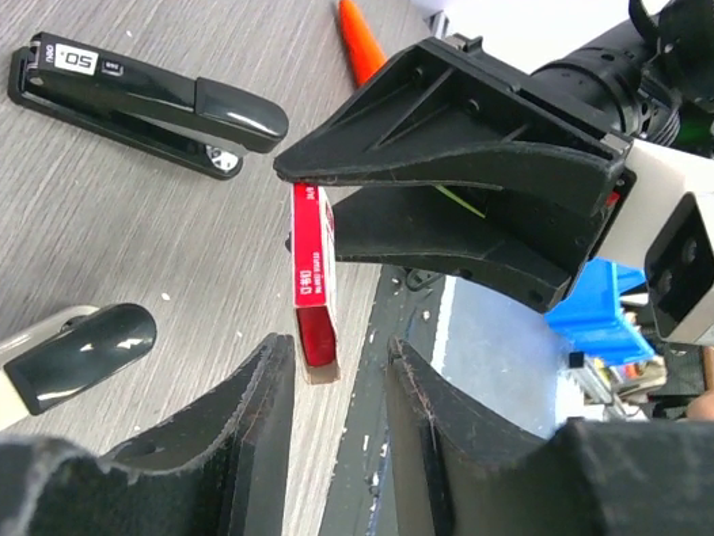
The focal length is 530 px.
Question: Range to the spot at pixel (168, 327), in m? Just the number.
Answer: 0.330

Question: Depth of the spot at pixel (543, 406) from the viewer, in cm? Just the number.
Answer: 77.8

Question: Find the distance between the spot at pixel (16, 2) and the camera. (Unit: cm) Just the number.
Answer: 29.3

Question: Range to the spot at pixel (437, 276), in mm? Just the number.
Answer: 577

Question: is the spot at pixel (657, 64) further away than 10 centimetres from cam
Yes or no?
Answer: yes

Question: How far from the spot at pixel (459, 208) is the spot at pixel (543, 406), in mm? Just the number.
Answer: 621

